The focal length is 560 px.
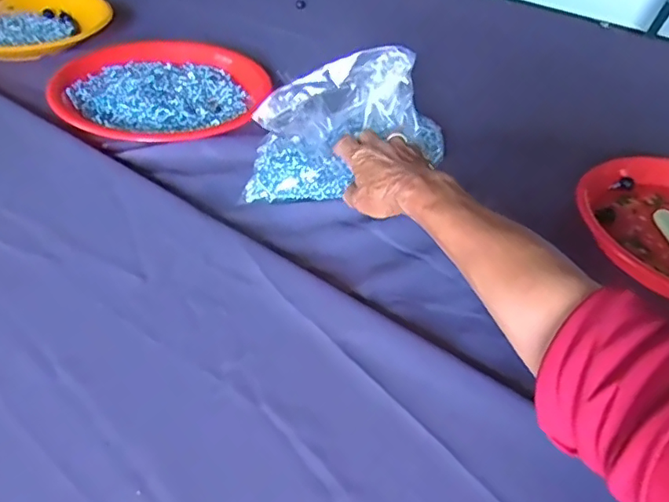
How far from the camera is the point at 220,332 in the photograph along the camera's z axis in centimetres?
42.1

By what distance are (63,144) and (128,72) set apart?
0.199 m

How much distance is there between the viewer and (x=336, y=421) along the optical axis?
371 mm

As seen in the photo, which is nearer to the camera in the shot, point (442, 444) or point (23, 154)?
point (442, 444)

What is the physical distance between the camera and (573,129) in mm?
1140

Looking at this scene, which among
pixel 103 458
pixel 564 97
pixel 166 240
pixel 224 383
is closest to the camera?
pixel 103 458

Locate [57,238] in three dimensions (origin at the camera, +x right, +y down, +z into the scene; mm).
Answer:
(-237, -10, 476)

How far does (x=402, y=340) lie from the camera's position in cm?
42.5

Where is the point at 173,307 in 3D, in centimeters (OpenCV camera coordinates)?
(-12.6, 4.4, 43.4)

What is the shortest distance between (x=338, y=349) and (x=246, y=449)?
101 mm

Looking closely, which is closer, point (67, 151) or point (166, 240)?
point (166, 240)

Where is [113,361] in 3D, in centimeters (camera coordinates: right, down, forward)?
(-15.6, 7.8, 39.3)

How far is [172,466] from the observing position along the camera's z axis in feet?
1.113

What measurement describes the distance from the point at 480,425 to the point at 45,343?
31.2 centimetres

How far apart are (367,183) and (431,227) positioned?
0.096 m

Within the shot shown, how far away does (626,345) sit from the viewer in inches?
10.54

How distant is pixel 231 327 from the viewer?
1.398 feet

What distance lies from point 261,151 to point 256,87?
185mm

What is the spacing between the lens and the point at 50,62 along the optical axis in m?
0.758

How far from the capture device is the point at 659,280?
19.58 inches

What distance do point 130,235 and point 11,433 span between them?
0.626 feet

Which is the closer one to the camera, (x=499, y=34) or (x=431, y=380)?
(x=431, y=380)

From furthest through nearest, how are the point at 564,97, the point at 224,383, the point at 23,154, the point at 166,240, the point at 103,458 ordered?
the point at 564,97
the point at 23,154
the point at 166,240
the point at 224,383
the point at 103,458
